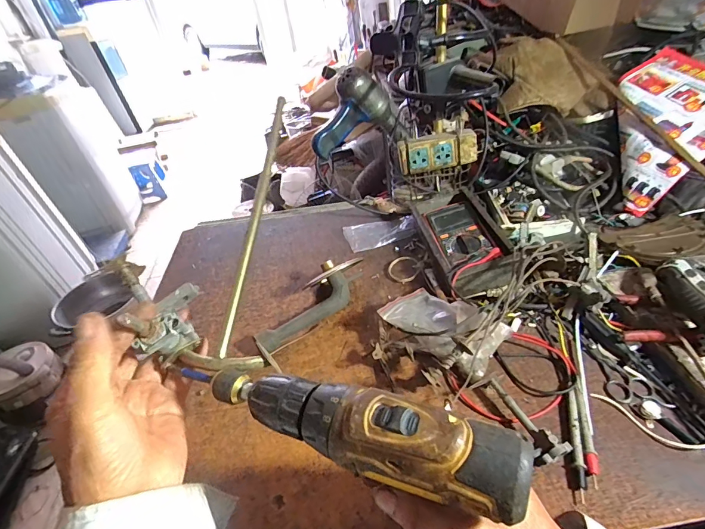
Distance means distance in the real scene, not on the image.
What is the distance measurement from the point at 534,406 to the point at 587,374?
0.084 metres

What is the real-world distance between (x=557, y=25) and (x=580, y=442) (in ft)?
2.519

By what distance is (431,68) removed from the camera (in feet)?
2.036

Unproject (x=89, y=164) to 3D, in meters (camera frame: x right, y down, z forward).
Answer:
(-1.417, -0.545, 2.220)

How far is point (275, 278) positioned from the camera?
63.5 cm

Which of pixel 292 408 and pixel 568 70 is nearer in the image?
pixel 292 408

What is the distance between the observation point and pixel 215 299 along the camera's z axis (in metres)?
0.609

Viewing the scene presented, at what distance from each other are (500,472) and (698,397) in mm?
356

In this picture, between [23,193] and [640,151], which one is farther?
[23,193]

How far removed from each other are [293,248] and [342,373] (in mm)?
282

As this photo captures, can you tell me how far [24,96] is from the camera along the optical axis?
1926mm

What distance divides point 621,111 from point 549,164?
0.563 ft

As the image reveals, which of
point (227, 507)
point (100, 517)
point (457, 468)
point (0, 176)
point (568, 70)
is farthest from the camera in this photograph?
point (0, 176)

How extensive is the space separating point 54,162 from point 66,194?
176 mm

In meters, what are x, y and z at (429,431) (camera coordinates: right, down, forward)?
(0.043, 0.093, 0.215)

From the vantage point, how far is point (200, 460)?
0.418 metres

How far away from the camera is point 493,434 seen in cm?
21.1

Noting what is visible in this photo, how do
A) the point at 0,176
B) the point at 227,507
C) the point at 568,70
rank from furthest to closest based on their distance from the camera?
the point at 0,176
the point at 568,70
the point at 227,507

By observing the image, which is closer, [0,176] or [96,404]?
[96,404]

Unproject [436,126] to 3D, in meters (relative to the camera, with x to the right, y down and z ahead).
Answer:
(0.151, -0.246, 0.689)

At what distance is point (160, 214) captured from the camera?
8.774 ft

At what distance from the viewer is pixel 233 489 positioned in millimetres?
391

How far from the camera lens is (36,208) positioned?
1.712 metres
